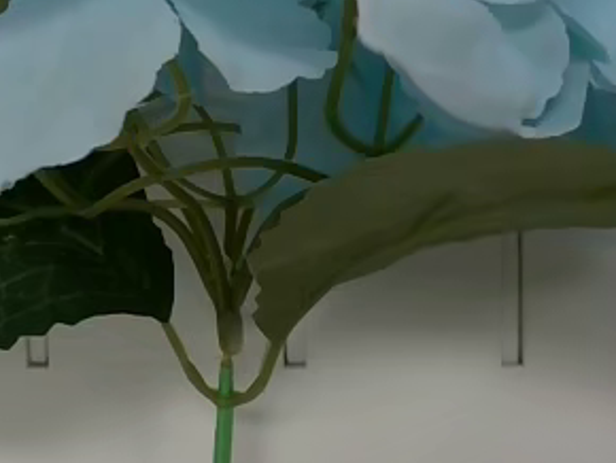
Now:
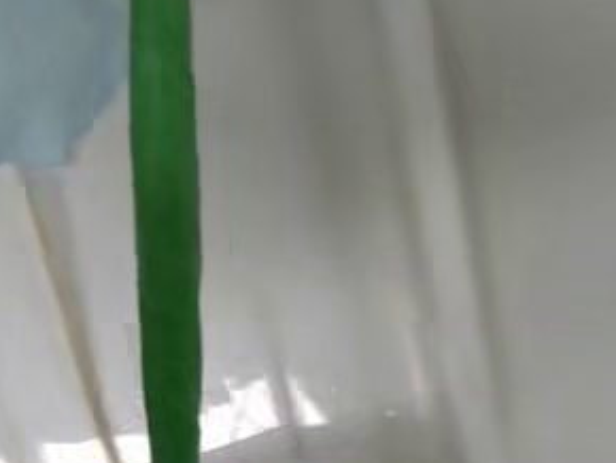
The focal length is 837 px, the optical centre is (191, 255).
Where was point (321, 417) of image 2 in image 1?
out of view
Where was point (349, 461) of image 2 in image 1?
out of view
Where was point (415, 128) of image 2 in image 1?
out of view
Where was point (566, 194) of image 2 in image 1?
out of view
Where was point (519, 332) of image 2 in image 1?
out of view
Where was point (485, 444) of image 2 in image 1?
out of view
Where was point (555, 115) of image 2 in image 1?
out of view
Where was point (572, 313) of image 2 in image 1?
out of view
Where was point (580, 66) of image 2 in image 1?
out of view
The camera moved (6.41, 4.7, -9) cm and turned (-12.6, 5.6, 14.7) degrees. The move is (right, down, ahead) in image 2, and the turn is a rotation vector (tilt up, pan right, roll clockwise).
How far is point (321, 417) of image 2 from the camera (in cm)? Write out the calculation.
In image 1: out of view, so can't triangulate
Depth by eye ≈ 32.7 cm
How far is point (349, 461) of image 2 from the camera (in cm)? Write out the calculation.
In image 1: out of view, so can't triangulate
Depth by eye ≈ 33.3 cm
